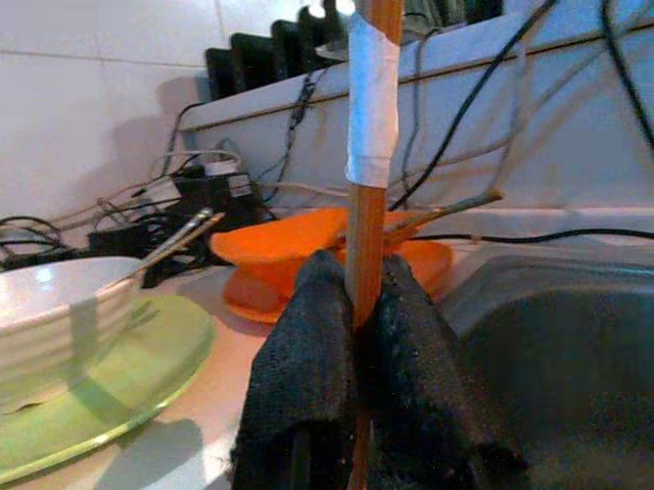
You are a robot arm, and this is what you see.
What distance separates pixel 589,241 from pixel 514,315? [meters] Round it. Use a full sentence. The distance separating pixel 589,241 and pixel 514,315 is roughly 0.15 meters.
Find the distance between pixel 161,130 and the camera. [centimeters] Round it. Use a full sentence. The estimated depth of pixel 161,130 from the camera is 79 centimeters.
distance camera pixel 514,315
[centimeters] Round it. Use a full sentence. From where the picture was taken, pixel 514,315 is about 31 centimeters away.
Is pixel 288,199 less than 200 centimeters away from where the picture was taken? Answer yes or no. Yes
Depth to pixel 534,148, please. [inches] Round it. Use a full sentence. The range from the camera to pixel 534,148 is 16 inches.
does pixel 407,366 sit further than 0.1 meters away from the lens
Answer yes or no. No
